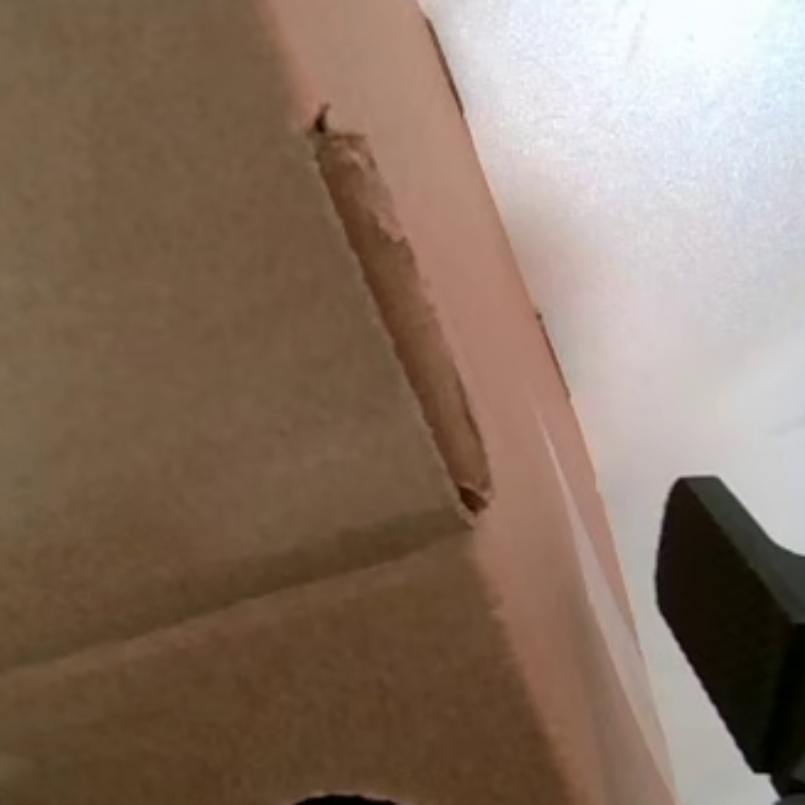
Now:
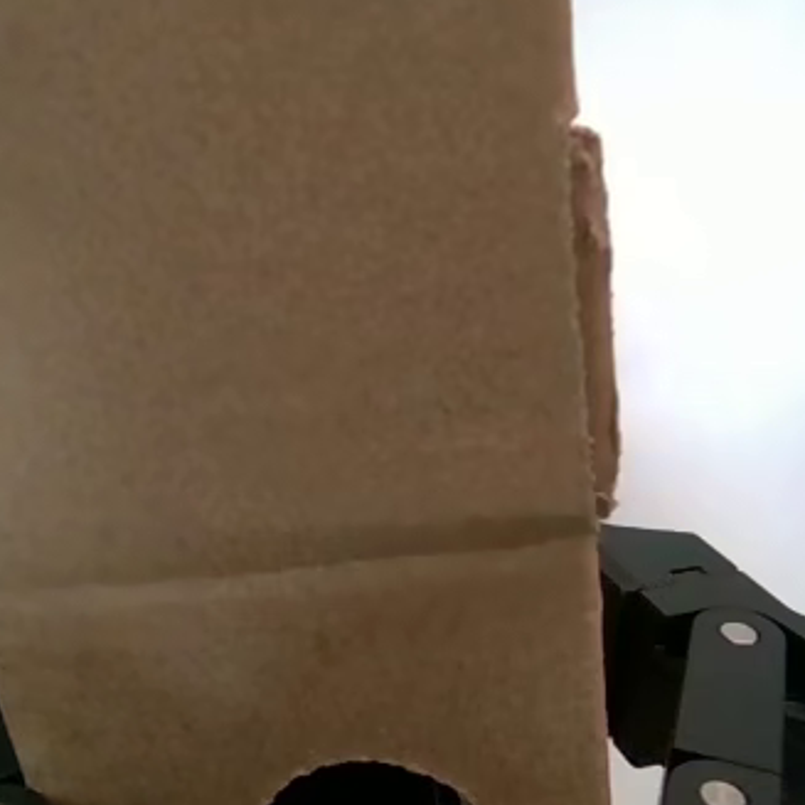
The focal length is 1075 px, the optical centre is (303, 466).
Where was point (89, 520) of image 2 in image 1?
moved
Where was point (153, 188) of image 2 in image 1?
moved
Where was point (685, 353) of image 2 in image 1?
[637, 54]
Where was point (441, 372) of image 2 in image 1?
moved
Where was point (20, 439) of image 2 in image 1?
moved
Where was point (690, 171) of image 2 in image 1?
out of view
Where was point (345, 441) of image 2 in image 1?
moved
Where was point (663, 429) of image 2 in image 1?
[610, 159]
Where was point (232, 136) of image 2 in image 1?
moved
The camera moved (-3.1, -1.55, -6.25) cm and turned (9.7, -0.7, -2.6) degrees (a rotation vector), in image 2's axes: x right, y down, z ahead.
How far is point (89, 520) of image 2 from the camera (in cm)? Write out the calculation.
Match in image 1: it moved, so can't triangulate
Depth by eye ≈ 9.2 cm
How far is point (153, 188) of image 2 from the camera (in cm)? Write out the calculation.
Match in image 1: it moved, so can't triangulate
Depth by eye ≈ 8.1 cm
